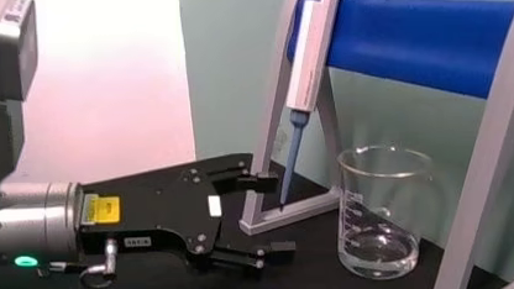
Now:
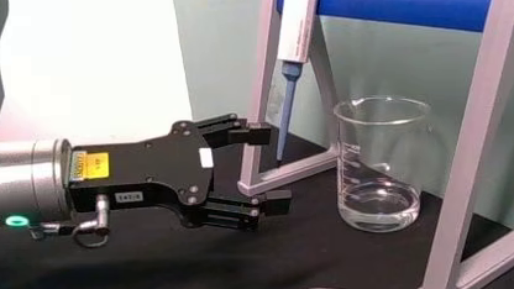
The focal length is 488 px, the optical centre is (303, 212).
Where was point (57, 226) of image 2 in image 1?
[63, 265]
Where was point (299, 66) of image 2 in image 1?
[307, 114]
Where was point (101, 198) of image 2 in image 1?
[111, 242]
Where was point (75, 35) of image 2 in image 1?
[86, 63]
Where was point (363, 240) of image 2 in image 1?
[362, 286]
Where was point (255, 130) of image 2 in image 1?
[262, 179]
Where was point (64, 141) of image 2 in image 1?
[78, 185]
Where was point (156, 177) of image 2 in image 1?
[165, 224]
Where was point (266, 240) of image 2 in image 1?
[266, 282]
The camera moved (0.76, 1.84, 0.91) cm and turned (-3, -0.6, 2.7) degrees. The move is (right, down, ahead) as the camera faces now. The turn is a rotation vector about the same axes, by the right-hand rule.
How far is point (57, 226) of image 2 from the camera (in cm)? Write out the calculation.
In image 1: (63, 265)
Lens distortion: small
Corrected for the turn = (63, 265) rotated by (3, 0.6, -2.7) degrees = (73, 250)
Parallax in y = 250 - 226 = 24 px
Pixels from centre = 250 - 212 = 38 px
Depth = (focal length * move down - pixels from centre * move ahead) / parallax = (488 * 1.84 - 38 * 0.91) / 24 = (897.92 - 34.58) / 24 = 863.34 / 24 = 36.0 cm
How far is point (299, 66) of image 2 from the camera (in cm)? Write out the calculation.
In image 1: (307, 114)
Lens distortion: small
Corrected for the turn = (307, 114) rotated by (3, 0.6, -2.7) degrees = (307, 87)
Parallax in y = 87 - 66 = 21 px
Pixels from centre = 87 - 212 = -125 px
Depth = (focal length * move down - pixels from centre * move ahead) / parallax = (488 * 1.84 - (-125) * 0.91) / 21 = (897.92 - (-113.75)) / 21 = 1011.67 / 21 = 48.2 cm
